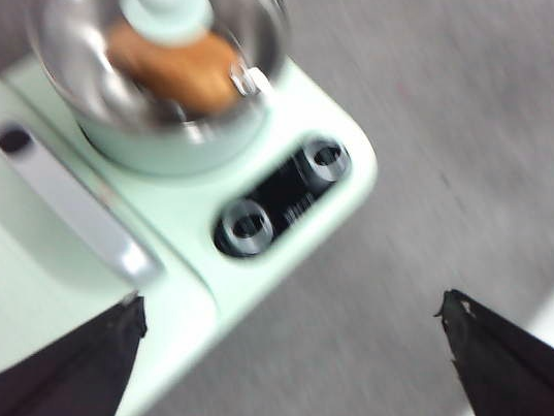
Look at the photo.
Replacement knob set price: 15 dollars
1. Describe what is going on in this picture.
A gripper's dark fingers reach in from the bottom corners over a pale mint-green toy-like stove with two round knobs on a black panel. A pot with a clear lid sits on the stove, and something orange-brown shows through the lid. The surface around the stove is a plain, blurry grey.
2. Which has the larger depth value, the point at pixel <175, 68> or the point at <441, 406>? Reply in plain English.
Of the pair the point at pixel <175, 68> and the point at <441, 406>, the one farther out is the point at <441, 406>.
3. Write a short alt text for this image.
A mint-green stove with a lidded pot and two knobs, seen from above between dark gripper fingers.
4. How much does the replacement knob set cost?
15 dollars
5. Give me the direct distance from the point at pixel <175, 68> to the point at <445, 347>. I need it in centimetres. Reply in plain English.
A straight line from the point at pixel <175, 68> to the point at <445, 347> would be 32.1 cm long.
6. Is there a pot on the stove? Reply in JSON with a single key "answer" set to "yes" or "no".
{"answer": "yes"}
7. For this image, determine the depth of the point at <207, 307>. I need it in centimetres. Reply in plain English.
In this image, the depth of the point at <207, 307> is roughly 31.0 cm.
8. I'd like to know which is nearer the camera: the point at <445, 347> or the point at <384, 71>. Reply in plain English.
Of the two, the point at <445, 347> and the point at <384, 71>, the one nearest the camera is the point at <445, 347>.
